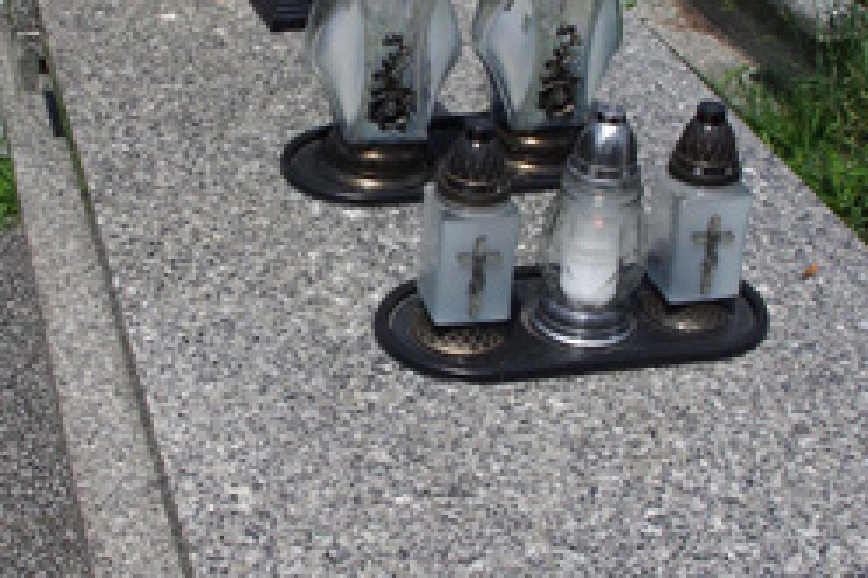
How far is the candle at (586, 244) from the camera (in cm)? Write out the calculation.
Edge pixels: (617, 108), (577, 348)
True size ≈ 26.1 cm
Apparent size = √((617 − 577)² + (348 − 108)²) = 243 px
Focal length ≈ 1680 px
Depth = focal length × true size ÷ apparent size = 1680 × 26.1 ÷ 243 = 180.4 cm
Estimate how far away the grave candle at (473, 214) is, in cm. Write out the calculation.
Edge pixels: (479, 124), (460, 328)
True size ≈ 21.6 cm
Apparent size = √((479 − 460)² + (328 − 124)²) = 205 px
Depth = focal length × true size ÷ apparent size = 1680 × 21.6 ÷ 205 = 177.0 cm
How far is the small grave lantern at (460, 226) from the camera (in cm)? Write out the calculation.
Edge pixels: (479, 124), (460, 328)
True size ≈ 21.6 cm
Apparent size = √((479 − 460)² + (328 − 124)²) = 205 px
Depth = focal length × true size ÷ apparent size = 1680 × 21.6 ÷ 205 = 177.0 cm
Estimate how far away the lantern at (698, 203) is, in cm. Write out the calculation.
Edge pixels: (711, 100), (688, 306)
True size ≈ 22.7 cm
Apparent size = √((711 − 688)² + (306 − 100)²) = 207 px
Depth = focal length × true size ÷ apparent size = 1680 × 22.7 ÷ 207 = 184.2 cm
